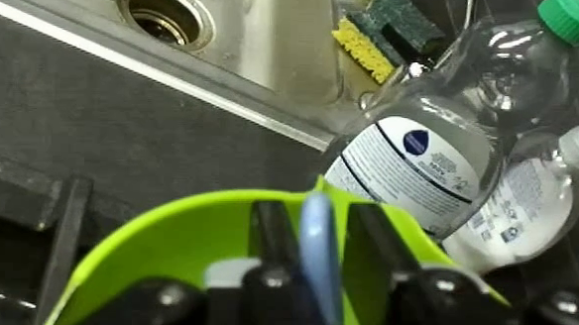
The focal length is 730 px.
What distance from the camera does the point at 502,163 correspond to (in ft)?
1.351

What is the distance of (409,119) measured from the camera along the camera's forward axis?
407mm

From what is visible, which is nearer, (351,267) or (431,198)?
(351,267)

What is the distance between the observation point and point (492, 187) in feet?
1.378

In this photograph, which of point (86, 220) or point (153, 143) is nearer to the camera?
point (86, 220)

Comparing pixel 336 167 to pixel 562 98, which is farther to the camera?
pixel 336 167

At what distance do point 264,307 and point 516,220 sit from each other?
1.418 feet

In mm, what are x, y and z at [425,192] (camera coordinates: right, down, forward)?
(74, 17, 415)

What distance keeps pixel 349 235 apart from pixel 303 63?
0.543m

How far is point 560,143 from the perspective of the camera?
51.1cm

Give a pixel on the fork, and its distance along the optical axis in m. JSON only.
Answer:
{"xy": [321, 270], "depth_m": 0.141}

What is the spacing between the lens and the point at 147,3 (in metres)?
0.778

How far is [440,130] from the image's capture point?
399 mm

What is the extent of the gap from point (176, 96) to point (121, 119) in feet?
0.177

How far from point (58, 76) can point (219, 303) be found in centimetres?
36.4

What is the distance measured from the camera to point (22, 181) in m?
0.289

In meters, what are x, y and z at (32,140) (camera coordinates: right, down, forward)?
(-0.151, -0.013, 0.412)

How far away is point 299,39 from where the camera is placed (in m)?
0.746
